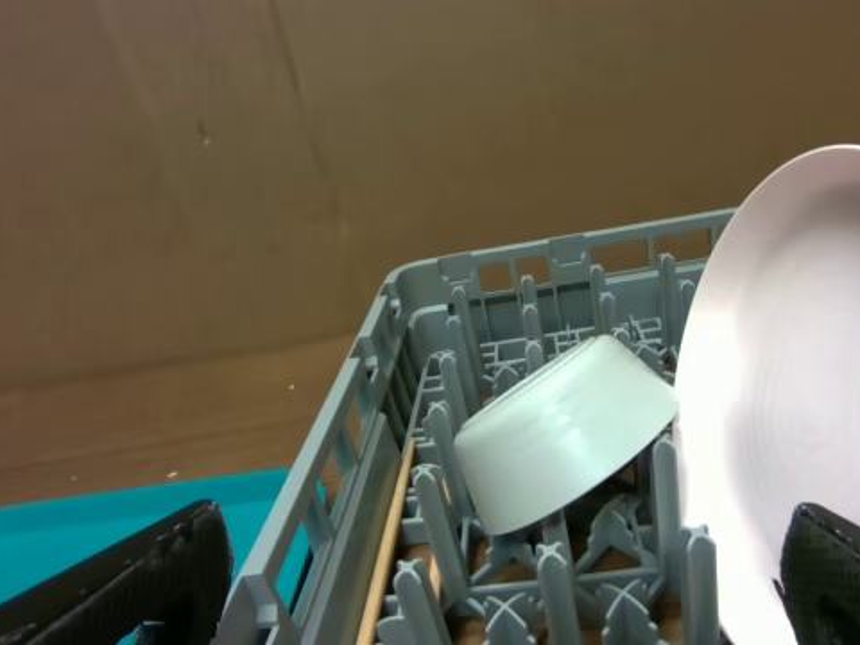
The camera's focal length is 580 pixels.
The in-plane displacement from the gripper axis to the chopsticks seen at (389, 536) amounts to 6.4 centimetres left and 17.0 centimetres down.
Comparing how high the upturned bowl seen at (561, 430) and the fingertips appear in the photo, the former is higher.
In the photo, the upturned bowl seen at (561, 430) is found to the right of the gripper.
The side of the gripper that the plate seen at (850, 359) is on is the right.
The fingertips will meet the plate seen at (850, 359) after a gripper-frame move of 12.8 centimetres right, 3.1 centimetres down and 11.8 centimetres forward.
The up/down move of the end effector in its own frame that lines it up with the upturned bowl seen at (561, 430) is 6.9 centimetres down.
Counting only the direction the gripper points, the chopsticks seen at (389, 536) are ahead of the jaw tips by 16.9 centimetres.
